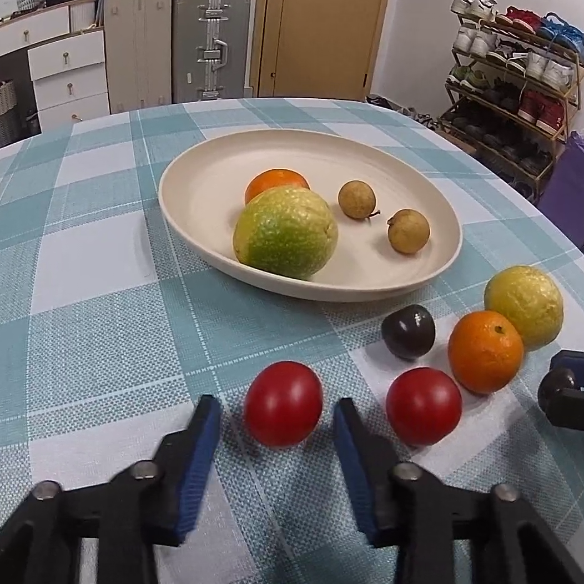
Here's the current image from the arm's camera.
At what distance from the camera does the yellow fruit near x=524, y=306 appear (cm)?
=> The camera sees the yellow fruit near x=524, y=306 at a depth of 16.5 centimeters.
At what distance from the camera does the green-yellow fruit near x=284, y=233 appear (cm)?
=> The camera sees the green-yellow fruit near x=284, y=233 at a depth of 17.2 centimeters.
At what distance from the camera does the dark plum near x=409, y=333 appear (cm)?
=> The camera sees the dark plum near x=409, y=333 at a depth of 17.2 centimeters.
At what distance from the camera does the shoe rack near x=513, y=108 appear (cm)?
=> The camera sees the shoe rack near x=513, y=108 at a depth of 120.9 centimeters.
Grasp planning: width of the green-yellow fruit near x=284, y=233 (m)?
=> The real-world width of the green-yellow fruit near x=284, y=233 is close to 0.055 meters.
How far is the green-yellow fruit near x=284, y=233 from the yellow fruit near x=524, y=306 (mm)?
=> From the green-yellow fruit near x=284, y=233 to the yellow fruit near x=524, y=306 it is 149 millimeters.
